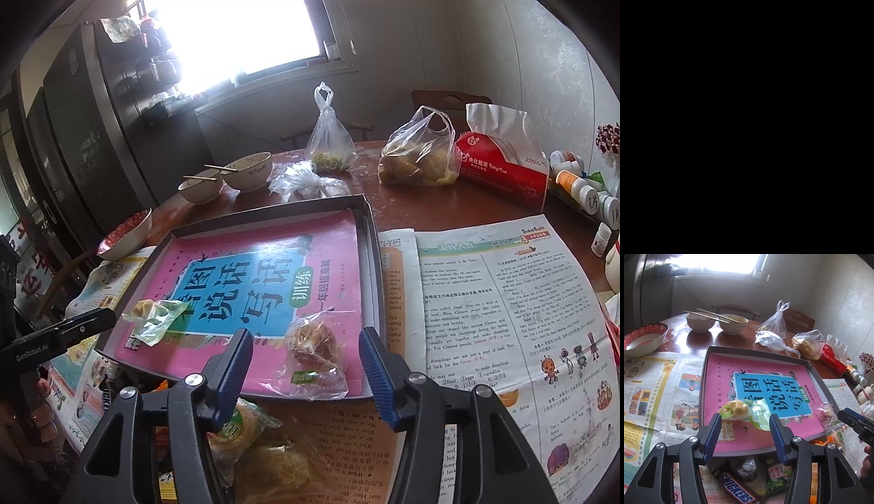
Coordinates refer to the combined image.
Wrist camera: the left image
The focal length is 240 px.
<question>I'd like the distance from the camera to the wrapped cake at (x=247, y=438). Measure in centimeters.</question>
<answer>About 10.0 cm</answer>
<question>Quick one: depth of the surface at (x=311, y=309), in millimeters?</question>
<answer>About 206 mm</answer>
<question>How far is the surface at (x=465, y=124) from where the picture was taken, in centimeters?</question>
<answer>About 76.0 cm</answer>
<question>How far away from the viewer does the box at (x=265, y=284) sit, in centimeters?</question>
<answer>About 24.1 cm</answer>
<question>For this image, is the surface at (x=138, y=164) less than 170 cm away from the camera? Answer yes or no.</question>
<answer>Yes</answer>
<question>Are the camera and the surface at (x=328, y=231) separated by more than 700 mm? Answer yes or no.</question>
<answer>No</answer>
